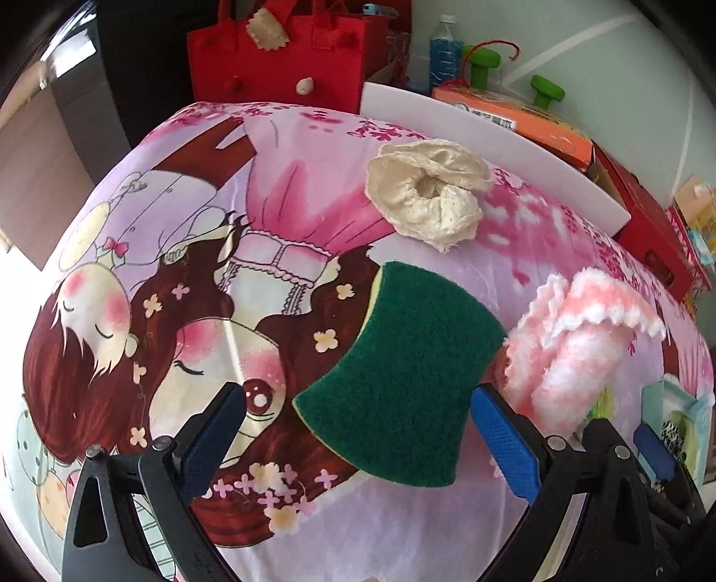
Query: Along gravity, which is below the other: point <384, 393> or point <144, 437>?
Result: point <144, 437>
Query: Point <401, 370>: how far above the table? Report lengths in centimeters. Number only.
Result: 2.9
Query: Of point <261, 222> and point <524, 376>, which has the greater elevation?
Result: point <524, 376>
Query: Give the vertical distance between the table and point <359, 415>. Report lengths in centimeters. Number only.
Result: 2.9
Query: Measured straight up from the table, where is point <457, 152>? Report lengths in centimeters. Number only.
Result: 4.5
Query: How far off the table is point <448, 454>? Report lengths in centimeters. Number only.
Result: 3.0
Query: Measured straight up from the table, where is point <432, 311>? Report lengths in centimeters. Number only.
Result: 2.9
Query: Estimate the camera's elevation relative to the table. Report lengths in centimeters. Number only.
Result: 13.6
